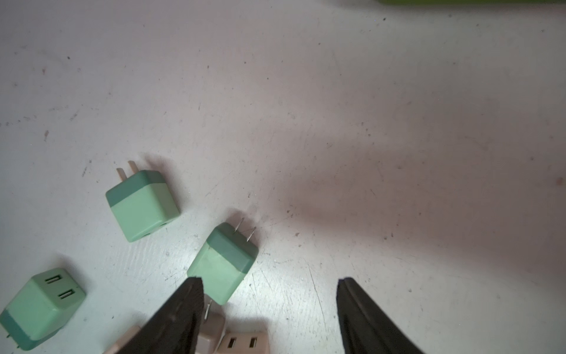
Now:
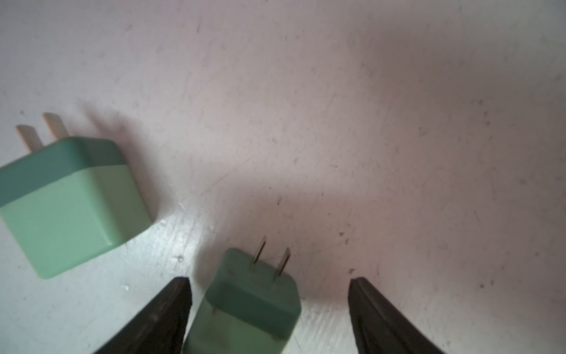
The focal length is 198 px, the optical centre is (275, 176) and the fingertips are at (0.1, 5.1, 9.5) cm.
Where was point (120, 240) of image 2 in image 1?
[165, 220]
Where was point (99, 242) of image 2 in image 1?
[155, 220]
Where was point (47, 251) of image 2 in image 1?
[131, 227]
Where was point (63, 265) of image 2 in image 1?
[138, 234]
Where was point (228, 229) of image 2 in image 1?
[221, 215]
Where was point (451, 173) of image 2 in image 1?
[351, 167]
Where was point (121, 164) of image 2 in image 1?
[163, 182]
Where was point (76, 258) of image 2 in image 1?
[145, 229]
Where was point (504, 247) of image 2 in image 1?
[395, 211]
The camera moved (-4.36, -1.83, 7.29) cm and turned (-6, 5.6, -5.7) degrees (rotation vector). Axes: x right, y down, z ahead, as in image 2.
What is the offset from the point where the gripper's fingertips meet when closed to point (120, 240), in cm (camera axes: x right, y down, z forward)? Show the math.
In image 1: (165, 220)
Lens distortion: small
Without the rotation = (165, 220) rotated by (6, -5.6, 5.7) degrees = (137, 188)
Shift in y = 188 - 240 = -52 px
Pixels from centre = 188 - 176 = 12 px
Depth = (focal length * move down - pixels from centre * move ahead) / shift = (198 * (-1.83) - 12 * 7.29) / (-52) = (-362.34 - 87.48) / (-52) = -449.82 / (-52) = 8.7 cm
Right of the camera ≈ -6.7 cm
Down from the camera ≈ 2.6 cm
From the fingertips = (right, down, depth) - fingertips = (-6.7, 2.6, 8.7) - (0.1, 5.1, 9.5) = (-6.8, -2.5, -0.8) cm
Between the fingers? no
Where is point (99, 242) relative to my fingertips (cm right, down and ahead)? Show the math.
In image 1: (155, 220)
Lens distortion: small
Without the rotation = (155, 220) rotated by (6, -5.6, 5.7) degrees = (126, 187)
Shift in y = 187 - 242 = -55 px
Pixels from centre = 187 - 176 = 11 px
Depth = (focal length * move down - pixels from centre * move ahead) / shift = (198 * (-1.83) - 11 * 7.29) / (-55) = (-362.34 - 80.19) / (-55) = -442.53 / (-55) = 8.0 cm
Right of the camera ≈ -7.1 cm
Down from the camera ≈ 2.5 cm
From the fingertips = (right, down, depth) - fingertips = (-7.1, 2.5, 8.0) - (0.1, 5.1, 9.5) = (-7.2, -2.6, -1.5) cm
Between the fingers? no
